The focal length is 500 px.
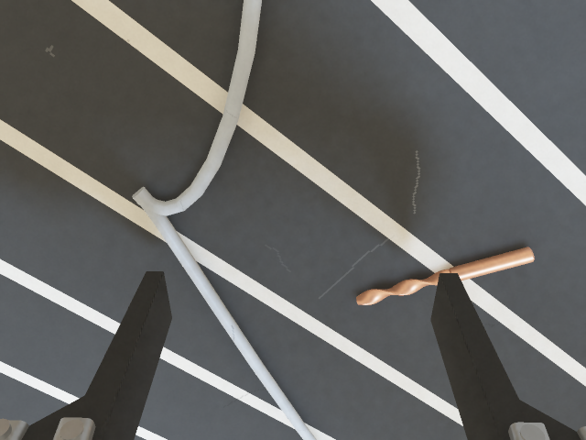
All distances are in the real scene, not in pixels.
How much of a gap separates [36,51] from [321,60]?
8.1 centimetres

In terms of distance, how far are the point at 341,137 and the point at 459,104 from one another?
0.118ft

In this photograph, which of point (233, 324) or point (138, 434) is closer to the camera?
point (233, 324)

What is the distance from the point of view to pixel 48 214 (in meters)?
0.17

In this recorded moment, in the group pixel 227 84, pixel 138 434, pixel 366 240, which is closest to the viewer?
pixel 227 84

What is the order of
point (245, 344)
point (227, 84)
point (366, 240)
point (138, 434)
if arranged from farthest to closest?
point (138, 434), point (245, 344), point (366, 240), point (227, 84)

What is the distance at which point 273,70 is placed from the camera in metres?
0.14

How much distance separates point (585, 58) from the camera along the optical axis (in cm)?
14.1

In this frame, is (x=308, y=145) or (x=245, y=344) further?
(x=245, y=344)

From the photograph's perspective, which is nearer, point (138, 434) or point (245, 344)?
point (245, 344)

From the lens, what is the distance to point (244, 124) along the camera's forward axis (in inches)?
6.00

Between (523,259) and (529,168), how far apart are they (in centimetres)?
3.3

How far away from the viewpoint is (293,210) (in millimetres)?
168

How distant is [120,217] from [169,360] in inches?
2.75

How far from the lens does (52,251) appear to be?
178 millimetres

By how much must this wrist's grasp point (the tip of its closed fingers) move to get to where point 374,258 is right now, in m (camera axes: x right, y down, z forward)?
(0.027, -0.010, 0.026)

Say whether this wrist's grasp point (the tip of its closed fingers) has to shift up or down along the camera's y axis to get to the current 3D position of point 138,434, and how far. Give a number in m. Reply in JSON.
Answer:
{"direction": "down", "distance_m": 0.076}

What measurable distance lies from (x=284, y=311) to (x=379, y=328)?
0.04 meters

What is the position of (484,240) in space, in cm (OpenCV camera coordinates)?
(6.7, 0.7, 17.4)

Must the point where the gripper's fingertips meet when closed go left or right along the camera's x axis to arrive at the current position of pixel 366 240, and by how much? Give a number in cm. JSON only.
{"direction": "right", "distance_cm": 2.3}

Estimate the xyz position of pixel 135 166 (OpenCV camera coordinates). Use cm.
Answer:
(-5.0, -1.7, 16.0)

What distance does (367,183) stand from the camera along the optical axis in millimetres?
163

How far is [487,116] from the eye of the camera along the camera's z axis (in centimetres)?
15.0

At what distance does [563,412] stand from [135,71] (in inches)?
8.81

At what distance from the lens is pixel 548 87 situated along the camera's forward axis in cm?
14.6

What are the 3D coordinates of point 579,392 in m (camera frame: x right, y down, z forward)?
(0.123, 0.074, 0.215)

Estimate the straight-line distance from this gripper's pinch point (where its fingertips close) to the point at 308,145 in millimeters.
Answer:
47
